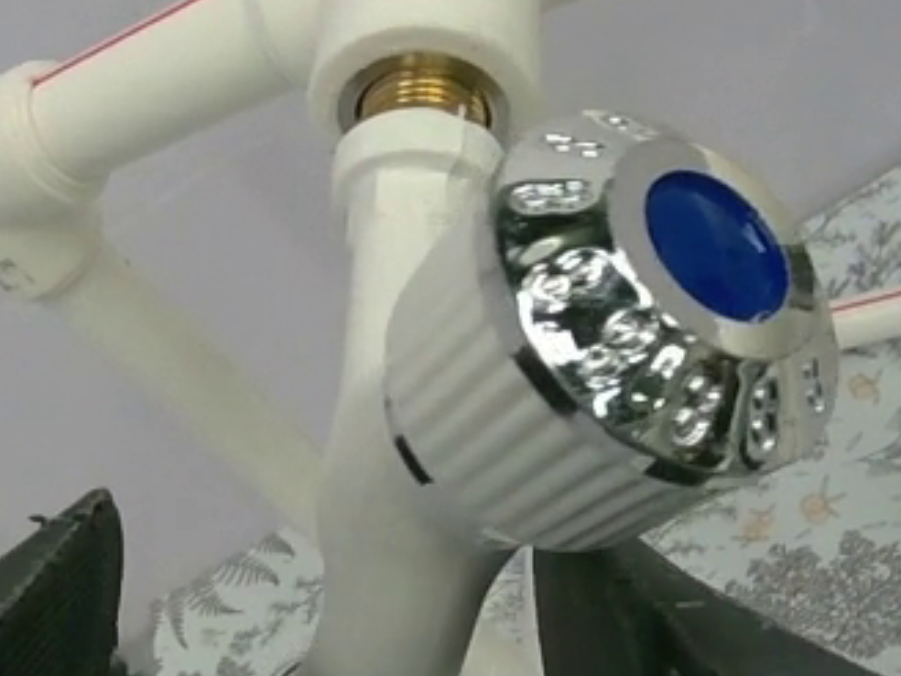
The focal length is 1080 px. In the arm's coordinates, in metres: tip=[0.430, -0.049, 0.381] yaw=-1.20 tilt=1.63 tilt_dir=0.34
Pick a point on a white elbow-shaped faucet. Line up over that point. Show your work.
White elbow-shaped faucet: pixel (399, 542)
Where the gripper would land: below the image
Offset right in the image ~ 0.020 m
Offset up in the image ~ -0.022 m, ignoring height (the point only appears above the landing spot because of the viewpoint)
Image right, in the arm's axes = (cos(yaw), sin(yaw)) = (cos(-1.20), sin(-1.20)) = (0.362, -0.932)
Image up, in the arm's axes = (-sin(yaw), cos(yaw)) = (0.932, 0.362)
Move = offset right * image right + offset up * image up = 0.020 * (0.362, -0.932) + (-0.022) * (0.932, 0.362) = (-0.013, -0.027) m
New position = tip + move = (0.430, -0.049) + (-0.013, -0.027) = (0.417, -0.076) m
Length of the move = sqrt((-0.013)**2 + (-0.027)**2) = 0.030 m
Already lined up (within 0.02 m)? 0.030 >= 0.02, so no
